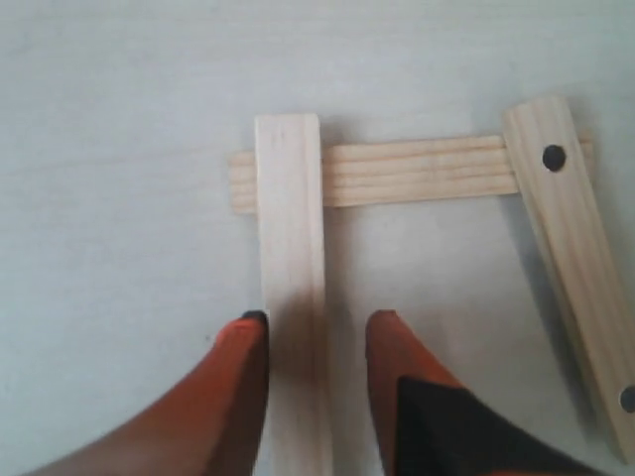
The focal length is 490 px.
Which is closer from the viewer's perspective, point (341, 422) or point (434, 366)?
point (434, 366)

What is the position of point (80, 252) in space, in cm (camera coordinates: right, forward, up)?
(-6.5, 13.7, -1.0)

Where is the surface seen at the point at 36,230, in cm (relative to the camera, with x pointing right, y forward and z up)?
(-7.7, 13.6, -0.4)

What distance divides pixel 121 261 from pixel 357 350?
0.073m

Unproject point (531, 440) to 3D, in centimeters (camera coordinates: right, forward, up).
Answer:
(3.0, 6.9, -3.1)

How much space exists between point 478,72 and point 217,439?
13.1 centimetres

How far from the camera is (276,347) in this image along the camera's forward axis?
0.130 m

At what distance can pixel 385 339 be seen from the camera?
0.100 meters

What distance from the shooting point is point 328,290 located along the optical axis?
145mm

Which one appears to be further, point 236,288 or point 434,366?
point 236,288

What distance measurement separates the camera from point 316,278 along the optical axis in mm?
134

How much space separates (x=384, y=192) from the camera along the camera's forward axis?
0.141 m

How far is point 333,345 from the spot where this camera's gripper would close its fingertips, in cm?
2.6

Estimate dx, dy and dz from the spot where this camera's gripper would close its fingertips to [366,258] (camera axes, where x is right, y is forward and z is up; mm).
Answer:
(14, 27, 19)

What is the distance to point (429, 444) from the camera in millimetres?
67

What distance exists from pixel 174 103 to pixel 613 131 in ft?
0.449

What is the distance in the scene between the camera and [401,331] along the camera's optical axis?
0.104m

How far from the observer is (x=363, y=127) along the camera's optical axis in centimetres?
14.8

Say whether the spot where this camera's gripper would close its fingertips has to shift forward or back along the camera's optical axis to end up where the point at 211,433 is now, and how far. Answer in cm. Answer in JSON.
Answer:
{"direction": "back", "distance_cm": 5.2}

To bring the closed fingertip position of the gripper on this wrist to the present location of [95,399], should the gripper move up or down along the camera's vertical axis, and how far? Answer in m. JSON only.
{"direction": "down", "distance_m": 0.019}

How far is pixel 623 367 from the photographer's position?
0.143m

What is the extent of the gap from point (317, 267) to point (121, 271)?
55 mm

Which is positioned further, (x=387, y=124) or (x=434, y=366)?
(x=387, y=124)

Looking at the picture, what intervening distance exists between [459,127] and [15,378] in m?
0.146

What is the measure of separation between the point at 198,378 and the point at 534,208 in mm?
107
